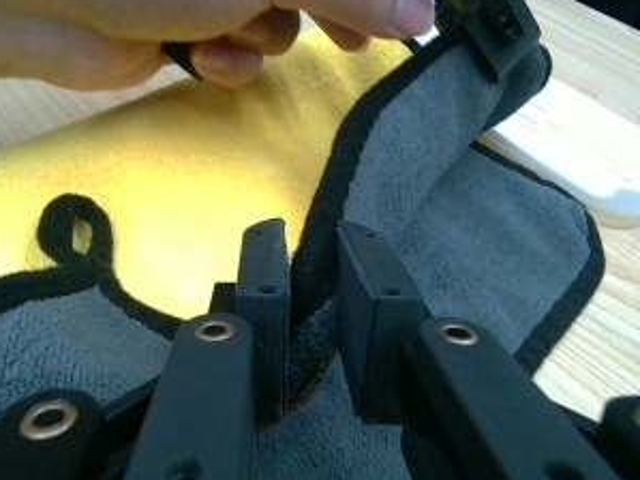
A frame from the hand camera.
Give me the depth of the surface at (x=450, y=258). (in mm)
About 204 mm.

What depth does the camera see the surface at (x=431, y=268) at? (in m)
Its depth is about 0.197 m.

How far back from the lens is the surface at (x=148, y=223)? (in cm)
Depth: 17.5 cm.

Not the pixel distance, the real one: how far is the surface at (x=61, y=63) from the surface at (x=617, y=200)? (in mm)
Close to 248 mm.

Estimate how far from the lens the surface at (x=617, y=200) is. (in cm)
24.1 cm.

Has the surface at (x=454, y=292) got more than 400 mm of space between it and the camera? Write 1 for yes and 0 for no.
0

